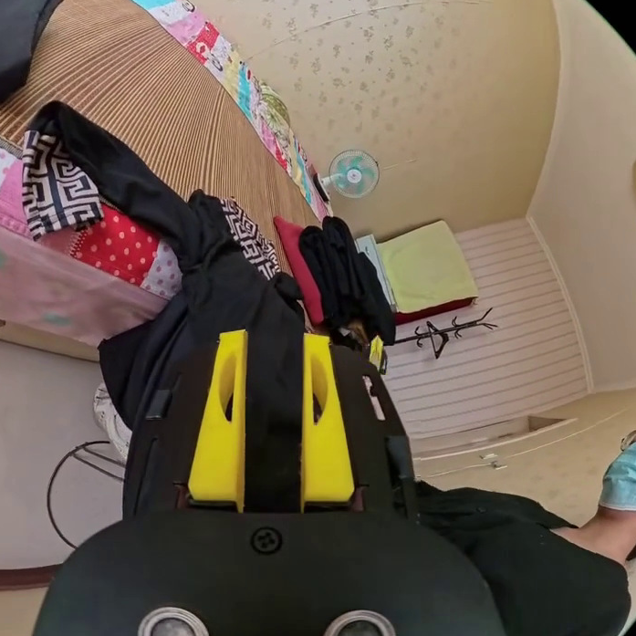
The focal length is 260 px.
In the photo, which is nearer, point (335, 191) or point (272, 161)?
point (272, 161)

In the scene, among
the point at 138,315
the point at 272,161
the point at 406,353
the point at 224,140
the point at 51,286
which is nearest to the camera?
the point at 51,286

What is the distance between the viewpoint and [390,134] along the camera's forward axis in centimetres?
198.9

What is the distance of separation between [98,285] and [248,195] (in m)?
0.592

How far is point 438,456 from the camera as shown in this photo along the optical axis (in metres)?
1.900

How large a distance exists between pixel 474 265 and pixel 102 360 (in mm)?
3758

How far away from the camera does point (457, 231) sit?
10.783 ft

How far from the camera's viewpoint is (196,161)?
536 millimetres

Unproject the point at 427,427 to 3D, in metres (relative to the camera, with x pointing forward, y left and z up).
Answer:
(2.824, -1.356, -1.275)

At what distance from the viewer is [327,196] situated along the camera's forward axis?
2.178 m

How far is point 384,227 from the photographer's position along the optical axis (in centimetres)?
315.4

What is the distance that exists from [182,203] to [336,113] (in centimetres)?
207.4

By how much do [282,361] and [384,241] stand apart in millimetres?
3320

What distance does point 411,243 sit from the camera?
3.117 m

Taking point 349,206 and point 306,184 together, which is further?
point 349,206

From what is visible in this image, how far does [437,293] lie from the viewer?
113.41 inches

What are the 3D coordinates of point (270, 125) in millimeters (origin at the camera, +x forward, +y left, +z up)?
(1346, 248, 1203)

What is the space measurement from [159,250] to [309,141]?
2162 mm

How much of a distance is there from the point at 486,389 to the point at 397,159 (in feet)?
8.772

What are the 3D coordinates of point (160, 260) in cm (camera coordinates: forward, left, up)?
(38.1, 26.4, 10.3)

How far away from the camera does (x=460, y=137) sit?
1977 millimetres

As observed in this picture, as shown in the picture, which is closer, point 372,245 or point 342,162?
point 342,162

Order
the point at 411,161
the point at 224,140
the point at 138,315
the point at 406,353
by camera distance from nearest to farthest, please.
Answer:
1. the point at 138,315
2. the point at 224,140
3. the point at 411,161
4. the point at 406,353
